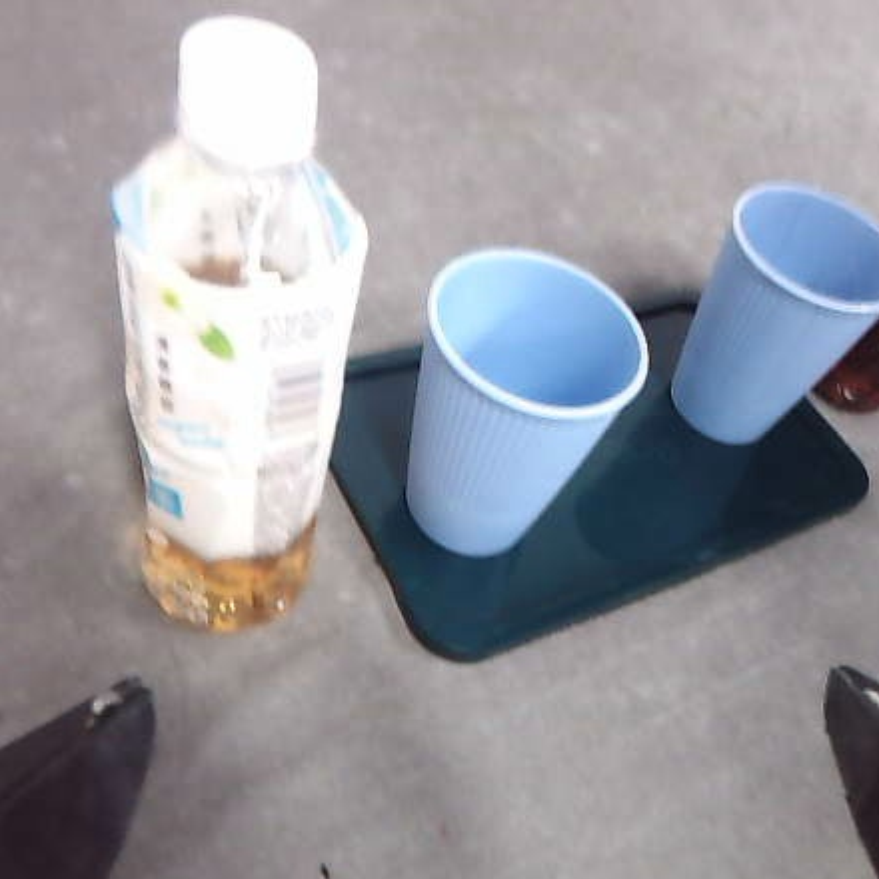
Q1. If I tell the robot to shift its gripper rightward in the camera frame, will that help it reach the bottle near (240, 238)?
A1. no

Q2. If the bottle near (240, 238) were pushed to the right in the image, would it end up nearer the photo's centre?
A2. yes

Q3. Starting from the middle of the photo, should the arm slide left or right to touch the tray near (666, 504)?
A3. right

